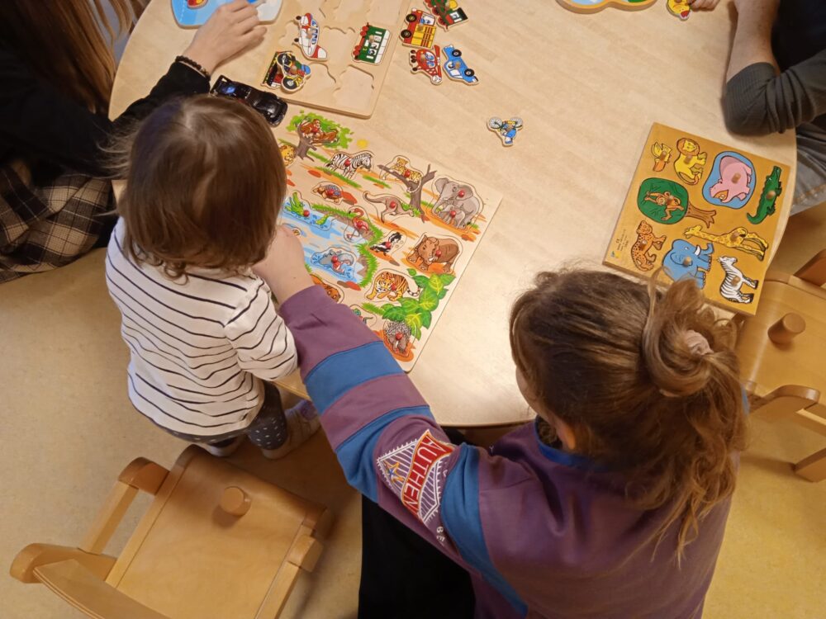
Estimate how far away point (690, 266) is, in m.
0.819
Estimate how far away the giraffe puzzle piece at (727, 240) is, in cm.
83.5
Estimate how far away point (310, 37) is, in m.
0.965
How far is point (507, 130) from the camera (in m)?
0.903
